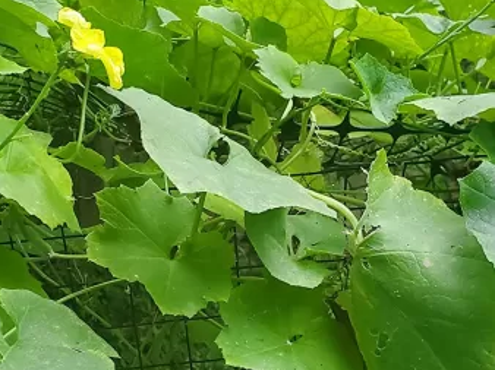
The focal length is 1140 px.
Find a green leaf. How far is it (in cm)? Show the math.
Location: (201, 165)
Edge pixels: (120, 95), (333, 217)
Span in pixels = √((333 − 120)² + (217 − 95)²) = 245 px
Physical span ≈ 20.3 cm
Distance = focal length × physical span / span in pixels = 1140 × 20.3 / 245 = 94.5 cm
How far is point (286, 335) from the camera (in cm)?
97.2
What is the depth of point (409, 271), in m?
0.938
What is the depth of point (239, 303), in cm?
99.1
